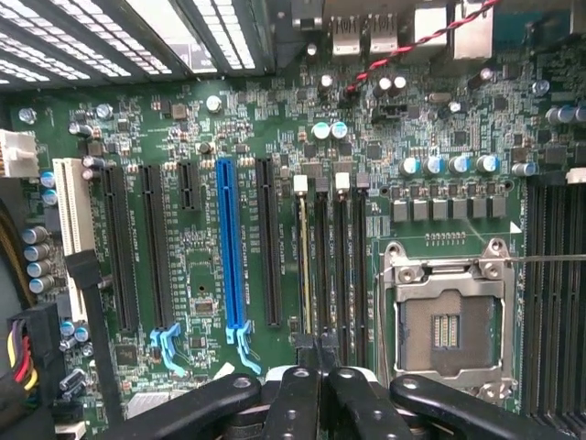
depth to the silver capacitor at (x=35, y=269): 19 cm
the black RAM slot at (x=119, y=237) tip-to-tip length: 9 cm
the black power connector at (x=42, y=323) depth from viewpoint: 19 cm
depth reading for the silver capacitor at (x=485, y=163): 18 cm
